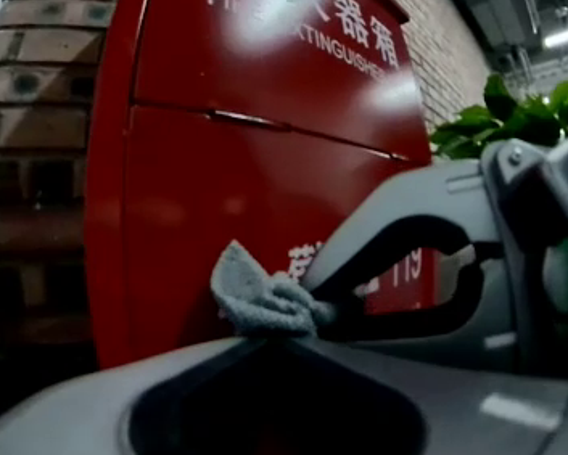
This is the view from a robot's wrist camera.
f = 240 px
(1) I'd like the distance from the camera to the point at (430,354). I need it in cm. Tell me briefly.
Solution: Around 9.0 cm.
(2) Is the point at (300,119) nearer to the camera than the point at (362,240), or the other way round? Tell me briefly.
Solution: That would be the point at (362,240).
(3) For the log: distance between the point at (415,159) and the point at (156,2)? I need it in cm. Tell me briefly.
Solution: Close to 26.8 cm.
